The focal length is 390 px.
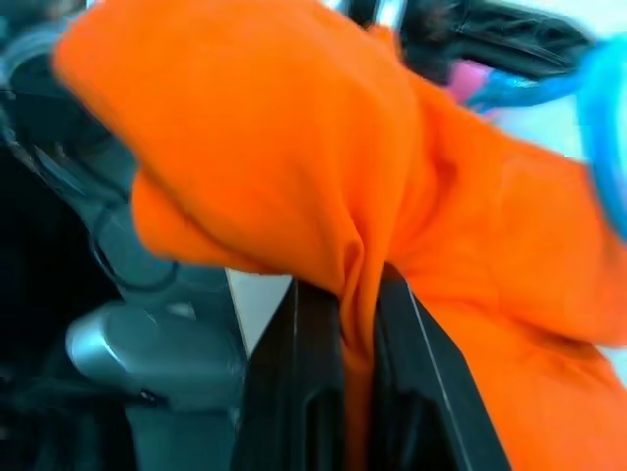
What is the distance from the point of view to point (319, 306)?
6.8 centimetres

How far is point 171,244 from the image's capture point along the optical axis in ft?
0.248

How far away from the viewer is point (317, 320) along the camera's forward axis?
0.213 feet

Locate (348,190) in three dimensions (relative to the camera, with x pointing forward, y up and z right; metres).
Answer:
(0.067, 0.008, 0.007)

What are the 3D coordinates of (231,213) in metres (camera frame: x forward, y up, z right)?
(0.068, 0.004, -0.013)

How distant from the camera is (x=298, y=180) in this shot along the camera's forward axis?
6.5 centimetres

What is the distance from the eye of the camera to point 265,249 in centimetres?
6.9

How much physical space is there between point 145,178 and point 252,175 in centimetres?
2.3

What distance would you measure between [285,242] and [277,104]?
0.024 metres

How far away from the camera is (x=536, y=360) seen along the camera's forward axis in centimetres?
11.1

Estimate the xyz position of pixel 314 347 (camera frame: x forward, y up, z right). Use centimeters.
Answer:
(6.1, -1.8, 0.1)

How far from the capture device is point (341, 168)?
67 millimetres

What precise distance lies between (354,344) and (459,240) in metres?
0.049

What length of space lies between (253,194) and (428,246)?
0.185 feet

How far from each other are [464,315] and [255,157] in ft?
0.245

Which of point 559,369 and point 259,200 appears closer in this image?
point 259,200

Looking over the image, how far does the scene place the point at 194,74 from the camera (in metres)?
0.070

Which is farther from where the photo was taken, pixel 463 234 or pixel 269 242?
pixel 463 234

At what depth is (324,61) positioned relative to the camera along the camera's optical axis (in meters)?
0.072

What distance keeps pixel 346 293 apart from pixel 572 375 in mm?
90

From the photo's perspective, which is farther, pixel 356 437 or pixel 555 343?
pixel 555 343
